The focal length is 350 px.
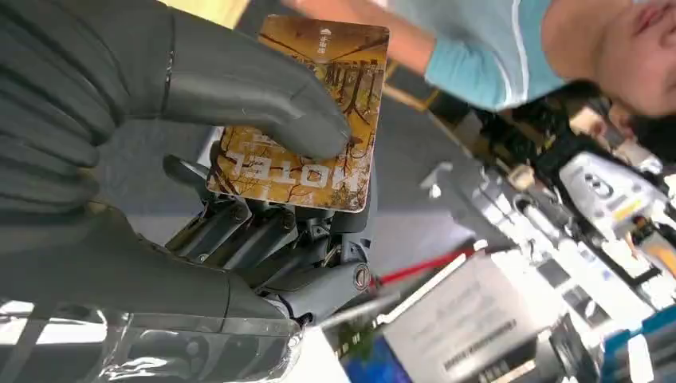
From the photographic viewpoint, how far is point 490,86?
1.993 ft

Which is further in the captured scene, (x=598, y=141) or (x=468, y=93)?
(x=598, y=141)

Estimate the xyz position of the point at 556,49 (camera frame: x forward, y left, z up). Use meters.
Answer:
(0.548, -0.350, 0.231)

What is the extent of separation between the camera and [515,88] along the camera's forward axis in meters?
0.612

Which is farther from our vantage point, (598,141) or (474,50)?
(598,141)

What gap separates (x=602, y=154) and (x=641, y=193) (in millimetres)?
224

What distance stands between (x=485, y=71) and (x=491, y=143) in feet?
4.960

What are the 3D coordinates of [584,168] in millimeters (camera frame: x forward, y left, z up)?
(1541, -1110, 114)

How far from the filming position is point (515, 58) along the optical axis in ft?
1.929

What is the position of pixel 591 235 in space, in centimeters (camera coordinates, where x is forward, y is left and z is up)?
(161.7, -119.5, -19.8)

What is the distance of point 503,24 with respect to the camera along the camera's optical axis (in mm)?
579

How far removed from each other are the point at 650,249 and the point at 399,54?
1.392m

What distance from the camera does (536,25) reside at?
55.6 cm

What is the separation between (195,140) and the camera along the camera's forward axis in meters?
1.632

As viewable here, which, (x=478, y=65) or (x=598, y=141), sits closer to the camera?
(x=478, y=65)

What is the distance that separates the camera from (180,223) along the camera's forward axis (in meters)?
2.002

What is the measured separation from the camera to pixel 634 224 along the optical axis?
1.463 metres

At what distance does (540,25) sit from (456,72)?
0.144 m

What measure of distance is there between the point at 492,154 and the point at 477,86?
1.590 m

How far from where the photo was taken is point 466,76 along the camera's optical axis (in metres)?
0.599

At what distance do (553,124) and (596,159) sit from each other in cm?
30.1
